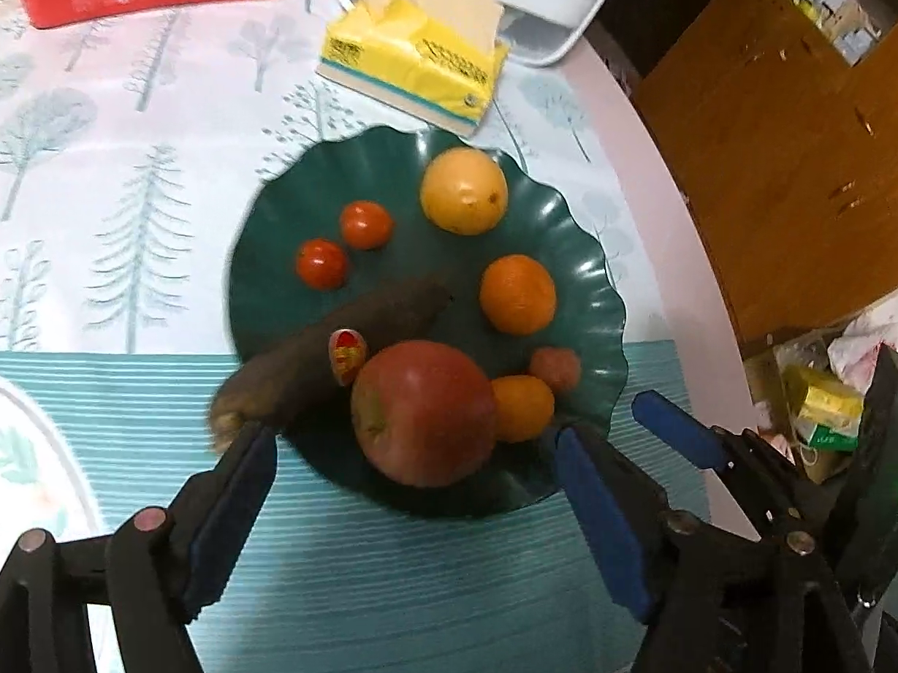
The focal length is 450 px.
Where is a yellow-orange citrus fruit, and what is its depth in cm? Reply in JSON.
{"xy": [462, 189], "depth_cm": 25.4}
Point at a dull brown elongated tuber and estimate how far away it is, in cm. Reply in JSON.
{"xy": [286, 373], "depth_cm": 17.5}
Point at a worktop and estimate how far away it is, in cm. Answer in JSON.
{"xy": [71, 228], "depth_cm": 21.4}
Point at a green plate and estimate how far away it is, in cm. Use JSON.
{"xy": [590, 286], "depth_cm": 29.0}
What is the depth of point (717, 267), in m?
1.49
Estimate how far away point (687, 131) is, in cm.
156.1
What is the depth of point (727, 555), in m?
0.06
